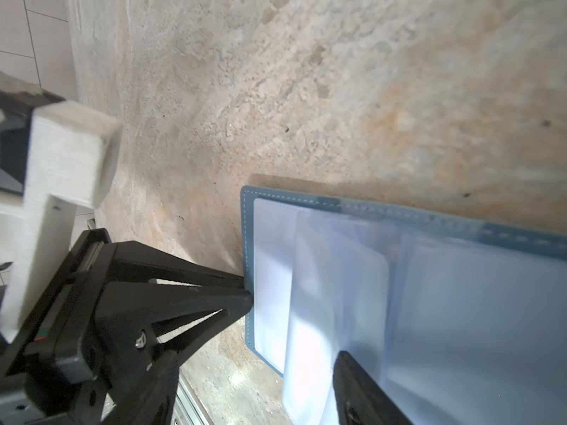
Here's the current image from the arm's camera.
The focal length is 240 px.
Distance of the point at 346,143 from the lens?
A) 15.2 centimetres
B) 10.2 centimetres
B
Please tell me the depth of the point at 149,280 as seen from the camera.
A) 7.4 centimetres
B) 13.2 centimetres
C) 23.6 centimetres
B
From this vantage point, how far off is the point at 319,46?
A) 10.3 centimetres
B) 7.3 centimetres
A
Range to the point at 427,174?
A) 8.7 centimetres
B) 4.1 centimetres
A
dist the point at 427,174 to the point at 514,19?
A) 2.1 centimetres
B) 3.8 centimetres
B
